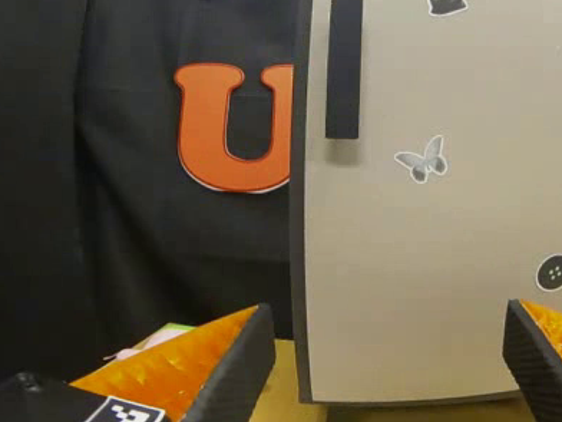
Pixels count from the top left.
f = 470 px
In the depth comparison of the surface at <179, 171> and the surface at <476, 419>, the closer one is the surface at <476, 419>.
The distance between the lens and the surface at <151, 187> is 90.3 cm.
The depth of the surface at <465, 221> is 41.4 cm.
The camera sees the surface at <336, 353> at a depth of 46.0 cm.
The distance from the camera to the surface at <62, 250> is 89.9 cm.
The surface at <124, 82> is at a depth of 88.9 cm.
